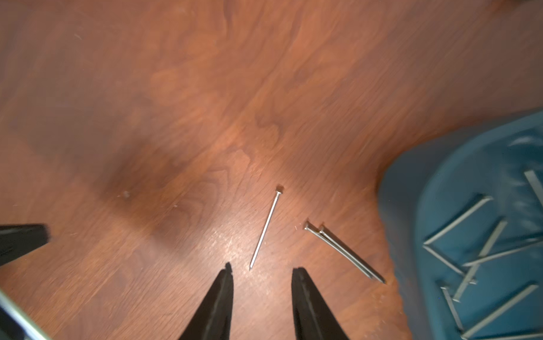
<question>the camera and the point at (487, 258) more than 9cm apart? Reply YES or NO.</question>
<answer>YES</answer>
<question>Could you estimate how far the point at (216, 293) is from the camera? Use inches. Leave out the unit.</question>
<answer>3</answer>
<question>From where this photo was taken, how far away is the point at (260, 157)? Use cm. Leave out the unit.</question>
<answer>17</answer>
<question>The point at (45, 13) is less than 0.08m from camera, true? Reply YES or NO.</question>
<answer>NO</answer>
